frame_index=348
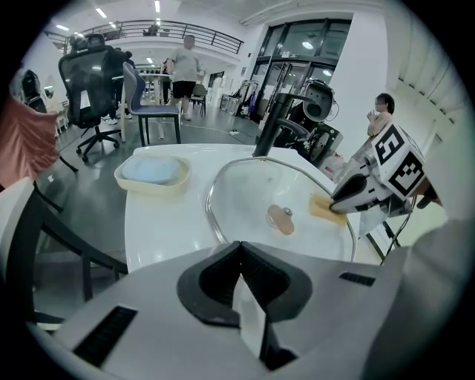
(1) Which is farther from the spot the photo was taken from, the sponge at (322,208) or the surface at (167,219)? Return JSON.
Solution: {"value": "sponge at (322,208)"}
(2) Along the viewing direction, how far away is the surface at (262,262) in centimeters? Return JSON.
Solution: {"value_cm": 7.2}
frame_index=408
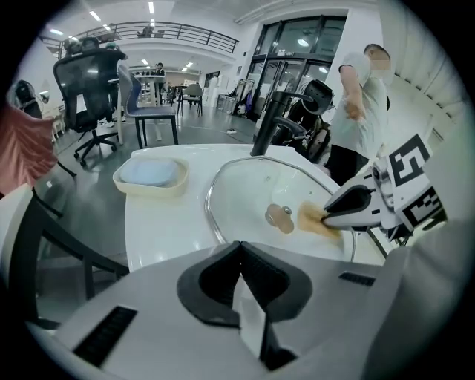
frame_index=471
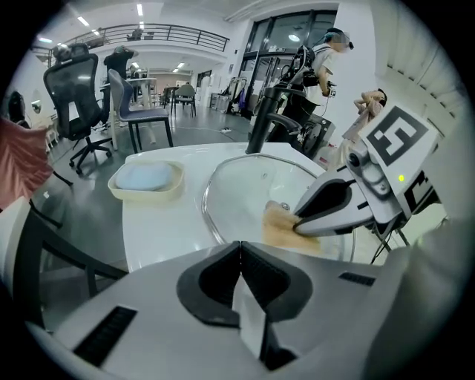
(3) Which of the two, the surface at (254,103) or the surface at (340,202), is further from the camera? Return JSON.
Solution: {"value": "surface at (254,103)"}
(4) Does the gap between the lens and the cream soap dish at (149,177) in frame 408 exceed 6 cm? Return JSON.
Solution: {"value": true}
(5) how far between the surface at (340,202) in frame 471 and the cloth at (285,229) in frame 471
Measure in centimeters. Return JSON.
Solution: {"value_cm": 8.3}
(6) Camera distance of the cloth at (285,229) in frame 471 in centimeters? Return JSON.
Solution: {"value_cm": 14.4}
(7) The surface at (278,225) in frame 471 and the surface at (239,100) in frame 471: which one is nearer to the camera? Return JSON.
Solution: {"value": "surface at (278,225) in frame 471"}
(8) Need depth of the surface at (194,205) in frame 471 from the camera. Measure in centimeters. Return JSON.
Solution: {"value_cm": 14.6}
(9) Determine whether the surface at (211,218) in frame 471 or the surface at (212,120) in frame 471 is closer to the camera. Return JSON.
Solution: {"value": "surface at (211,218) in frame 471"}
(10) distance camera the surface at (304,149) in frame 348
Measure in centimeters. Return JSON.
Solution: {"value_cm": 171.5}
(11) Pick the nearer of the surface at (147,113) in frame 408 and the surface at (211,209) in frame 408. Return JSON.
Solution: {"value": "surface at (211,209) in frame 408"}
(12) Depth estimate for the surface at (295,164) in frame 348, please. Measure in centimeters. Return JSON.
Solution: {"value_cm": 38.2}
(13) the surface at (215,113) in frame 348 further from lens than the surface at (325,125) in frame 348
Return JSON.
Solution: {"value": true}
